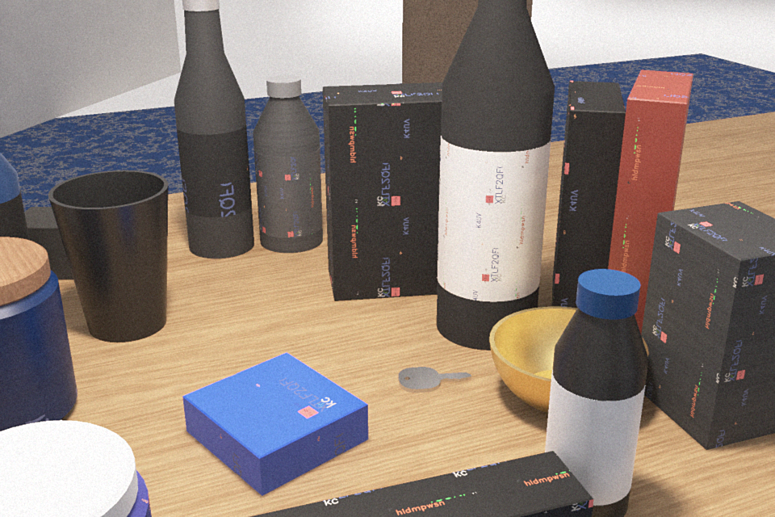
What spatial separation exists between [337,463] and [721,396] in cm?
22.9

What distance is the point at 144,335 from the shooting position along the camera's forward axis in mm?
651

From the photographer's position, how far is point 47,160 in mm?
4035

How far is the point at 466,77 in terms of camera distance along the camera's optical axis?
0.568 metres

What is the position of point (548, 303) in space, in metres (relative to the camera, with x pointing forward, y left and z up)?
(0.704, -0.130, -0.036)

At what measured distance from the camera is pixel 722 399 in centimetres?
51.3

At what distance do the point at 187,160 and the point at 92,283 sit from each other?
0.558 ft

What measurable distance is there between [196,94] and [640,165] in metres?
0.368

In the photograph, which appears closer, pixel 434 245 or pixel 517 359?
pixel 517 359

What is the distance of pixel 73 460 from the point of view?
362 mm

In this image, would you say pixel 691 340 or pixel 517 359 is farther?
pixel 517 359

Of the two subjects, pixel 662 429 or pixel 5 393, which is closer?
pixel 5 393

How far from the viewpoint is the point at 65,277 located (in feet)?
2.438

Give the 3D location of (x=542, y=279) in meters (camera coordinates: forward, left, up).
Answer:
(0.743, -0.132, -0.018)

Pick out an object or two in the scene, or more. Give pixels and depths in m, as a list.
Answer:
- bottle [600,389]: 0.431 m

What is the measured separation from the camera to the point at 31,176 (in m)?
3.826

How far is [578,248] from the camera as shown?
0.638 m

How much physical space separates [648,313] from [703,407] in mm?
70
